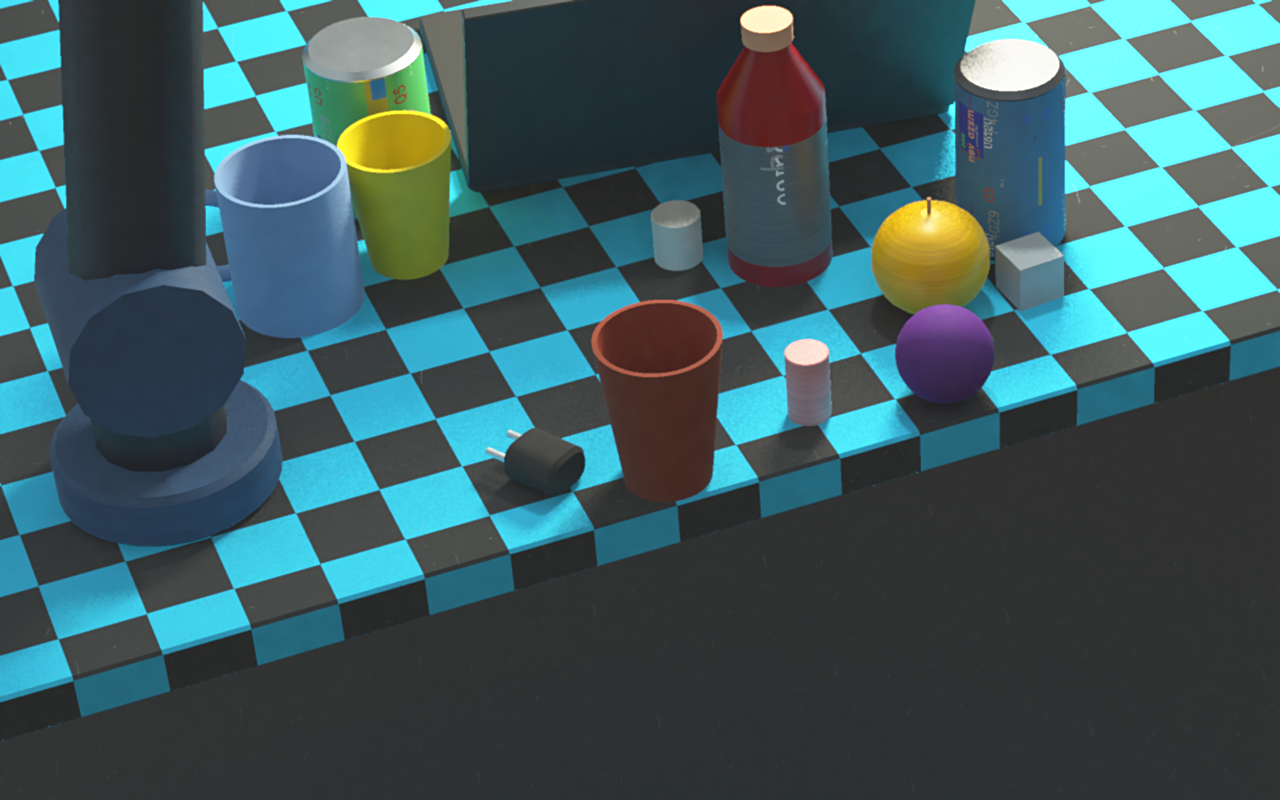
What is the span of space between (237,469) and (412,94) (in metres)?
0.321

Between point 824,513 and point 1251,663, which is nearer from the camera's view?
point 1251,663

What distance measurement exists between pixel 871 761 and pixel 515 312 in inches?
39.34

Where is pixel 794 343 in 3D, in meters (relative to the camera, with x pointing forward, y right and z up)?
(1.972, 0.088, 0.032)

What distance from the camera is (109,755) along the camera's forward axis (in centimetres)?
305.7

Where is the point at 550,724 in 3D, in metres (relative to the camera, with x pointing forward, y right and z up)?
(3.048, -0.079, -0.286)

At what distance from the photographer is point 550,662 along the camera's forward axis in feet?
10.219

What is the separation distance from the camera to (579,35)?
2060mm

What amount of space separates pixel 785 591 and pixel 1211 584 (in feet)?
1.267

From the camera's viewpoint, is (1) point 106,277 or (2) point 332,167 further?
(2) point 332,167

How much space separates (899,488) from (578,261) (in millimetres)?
1195

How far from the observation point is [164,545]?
193.3 centimetres

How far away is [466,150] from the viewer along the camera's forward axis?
7.096 ft

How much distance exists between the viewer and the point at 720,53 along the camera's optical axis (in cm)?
211.3

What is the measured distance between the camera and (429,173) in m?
2.081

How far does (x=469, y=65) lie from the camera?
6.771 ft

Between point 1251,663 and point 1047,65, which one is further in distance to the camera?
point 1251,663
